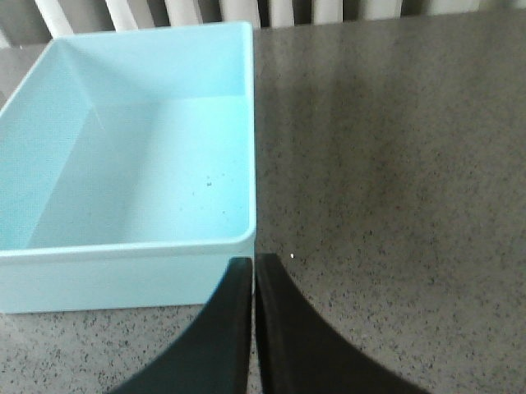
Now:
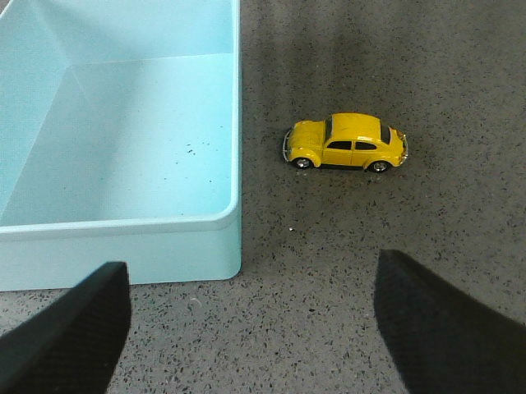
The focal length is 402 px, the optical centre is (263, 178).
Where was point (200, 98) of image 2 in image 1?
[211, 136]
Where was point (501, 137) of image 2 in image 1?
[488, 173]
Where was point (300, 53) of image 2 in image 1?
[302, 97]
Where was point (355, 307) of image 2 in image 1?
[353, 328]
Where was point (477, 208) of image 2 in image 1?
[466, 237]
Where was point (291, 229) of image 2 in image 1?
[292, 255]
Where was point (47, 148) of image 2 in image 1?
[69, 181]
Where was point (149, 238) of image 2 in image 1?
[165, 257]
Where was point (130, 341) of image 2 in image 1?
[142, 357]
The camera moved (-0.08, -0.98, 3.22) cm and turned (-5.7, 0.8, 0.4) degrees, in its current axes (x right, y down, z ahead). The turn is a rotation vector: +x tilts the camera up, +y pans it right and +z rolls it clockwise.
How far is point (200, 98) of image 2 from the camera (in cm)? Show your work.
Match in image 1: (211, 136)
Lens distortion: small
Without the rotation = (211, 136) rotated by (5.7, -0.8, -0.4) degrees = (204, 95)
Disparity in x = 204 - 200 = 4 px, too small to triangulate
Depth ≈ 45.3 cm
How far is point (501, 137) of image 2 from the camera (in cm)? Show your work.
Match in image 1: (488, 173)
Lens distortion: small
Without the rotation = (488, 173) rotated by (5.7, -0.8, -0.4) degrees = (482, 131)
Disparity in x = 482 - 501 = -19 px
Pixels from centre = 482 - 263 = 219 px
Depth = (focal length × move right - pixels from centre × move ahead) / disparity = (402 × (-0.08) - 219 × 3.22) / (-19) = (-32.16 - 705.18) / (-19) = -737.34 / (-19) = 38.8 cm
